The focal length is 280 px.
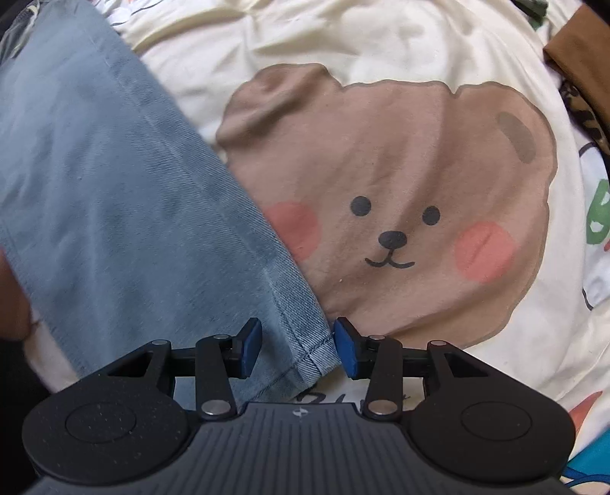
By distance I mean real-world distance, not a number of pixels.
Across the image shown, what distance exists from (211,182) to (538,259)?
17.9 centimetres

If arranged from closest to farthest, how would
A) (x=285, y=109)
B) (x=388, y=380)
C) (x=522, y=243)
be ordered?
1. (x=388, y=380)
2. (x=522, y=243)
3. (x=285, y=109)

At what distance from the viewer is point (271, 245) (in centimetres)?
13.7

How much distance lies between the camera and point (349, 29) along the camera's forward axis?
138mm

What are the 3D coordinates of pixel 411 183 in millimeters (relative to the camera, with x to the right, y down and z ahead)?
(55, -37, 130)

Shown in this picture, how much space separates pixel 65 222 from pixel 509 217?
0.274 m

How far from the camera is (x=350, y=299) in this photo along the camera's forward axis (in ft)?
0.457

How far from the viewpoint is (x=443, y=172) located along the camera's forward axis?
12.9 centimetres

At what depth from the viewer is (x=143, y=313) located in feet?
0.444

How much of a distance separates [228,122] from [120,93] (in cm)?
9.5

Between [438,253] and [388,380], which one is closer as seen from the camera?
[388,380]

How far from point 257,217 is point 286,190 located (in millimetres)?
21

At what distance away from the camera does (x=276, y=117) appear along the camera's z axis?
0.482 ft

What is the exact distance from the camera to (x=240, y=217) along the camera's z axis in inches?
5.28

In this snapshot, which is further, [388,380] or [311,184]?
[311,184]

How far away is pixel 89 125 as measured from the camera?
15.1cm

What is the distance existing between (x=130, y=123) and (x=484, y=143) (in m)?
0.212

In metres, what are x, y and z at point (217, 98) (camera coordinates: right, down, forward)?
(-0.053, -0.101, 0.156)

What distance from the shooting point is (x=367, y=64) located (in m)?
0.139

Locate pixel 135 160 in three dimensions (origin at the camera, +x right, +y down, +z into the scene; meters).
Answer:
(-0.097, -0.057, 0.141)

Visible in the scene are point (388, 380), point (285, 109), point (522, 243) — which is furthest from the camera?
point (285, 109)

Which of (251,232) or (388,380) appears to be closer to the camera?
(388,380)
